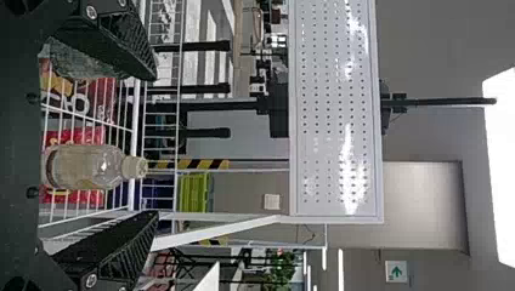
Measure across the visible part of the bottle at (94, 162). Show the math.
Actual size ≈ 6.0 cm
Opposite edges: (94, 144), (94, 189)
Apparent size = 189 - 144 = 45 px
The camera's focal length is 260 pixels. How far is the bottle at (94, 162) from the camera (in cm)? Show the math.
Distance from the camera = focal length · actual size / apparent size = 260 · 6.0 / 45 = 34.7 cm
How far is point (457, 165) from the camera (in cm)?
207.7
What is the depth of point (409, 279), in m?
2.76
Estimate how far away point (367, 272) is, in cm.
310.1
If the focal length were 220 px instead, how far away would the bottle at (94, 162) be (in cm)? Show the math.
Distance from the camera = focal length · actual size / apparent size = 220 · 6.0 / 45 = 29.3 cm
